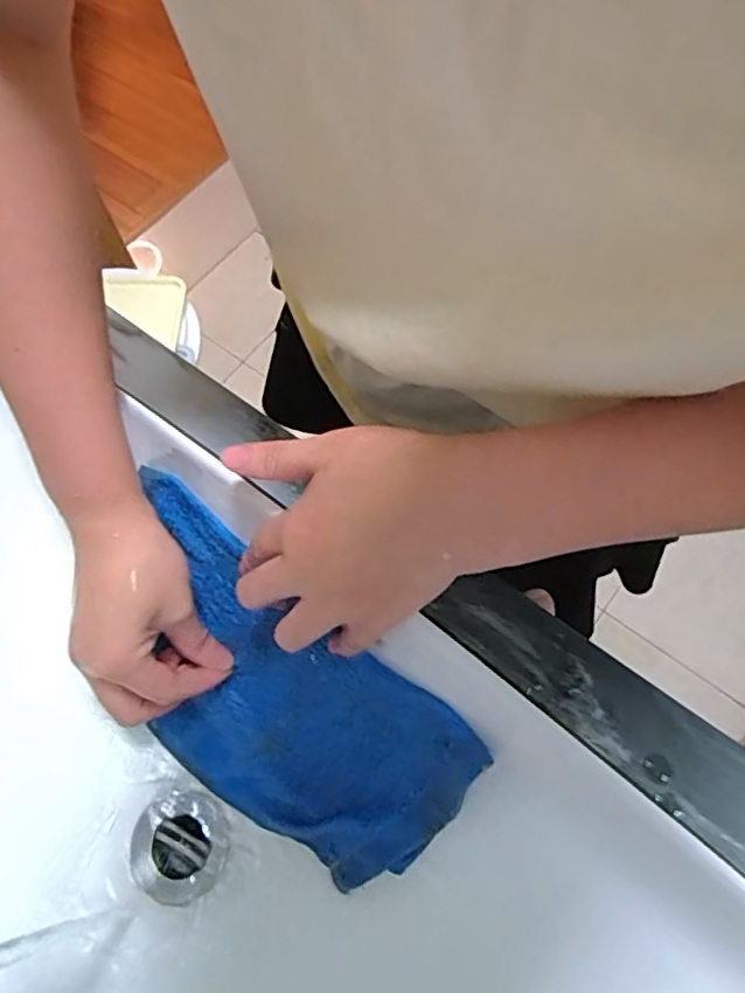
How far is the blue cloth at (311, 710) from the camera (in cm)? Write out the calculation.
Opposite edges: (138, 472), (489, 765)
Physical span ≈ 25.7 cm
Span in pixels = √((489 - 138)² + (765 - 472)²) = 457 px
Focal length ≈ 680 px
Distance from the camera = focal length × physical span / span in pixels = 680 × 25.7 / 457 = 38.2 cm
